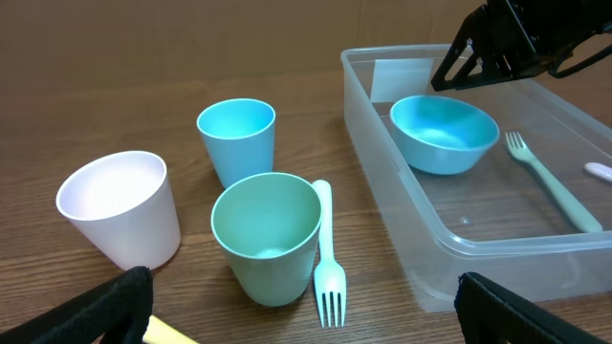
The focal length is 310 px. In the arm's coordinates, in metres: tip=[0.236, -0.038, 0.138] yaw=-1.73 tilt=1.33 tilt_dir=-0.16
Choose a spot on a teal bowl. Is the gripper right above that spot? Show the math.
Teal bowl: pixel (445, 134)
Spot straight below the gripper: below the image
Gap right in the image: about 0.178 m
Gap up in the image: about 0.289 m
Image right, in the arm's axes = (cos(yaw), sin(yaw)) = (cos(-1.73), sin(-1.73)) = (-0.159, -0.987)
Image up, in the arm's axes = (-sin(yaw), cos(yaw)) = (0.987, -0.159)
Move = gap right * image right + gap up * image up = 0.178 * (-0.159, -0.987) + 0.289 * (0.987, -0.159) = (0.257, -0.222) m
Goal = tip + move = (0.236, -0.038) + (0.257, -0.222) = (0.493, -0.260) m
Length of the move = sqrt(0.257^2 + (-0.222)^2) = 0.340 m
Lined up (within 0.02 m)? 0.340 >= 0.02, so no
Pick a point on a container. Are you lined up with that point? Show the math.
Container: pixel (476, 221)
Spot straight below the gripper: below the image
Gap right in the image: about 0.170 m
Gap up in the image: about 0.155 m
Image right, in the arm's axes = (cos(yaw), sin(yaw)) = (cos(-1.73), sin(-1.73)) = (-0.159, -0.987)
Image up, in the arm's axes = (-sin(yaw), cos(yaw)) = (0.987, -0.159)
Move = gap right * image right + gap up * image up = 0.170 * (-0.159, -0.987) + 0.155 * (0.987, -0.159) = (0.126, -0.192) m
Goal = tip + move = (0.236, -0.038) + (0.126, -0.192) = (0.362, -0.230) m
Length of the move = sqrt(0.126^2 + (-0.192)^2) = 0.230 m
Lined up (within 0.02 m)? 0.230 >= 0.02, so no
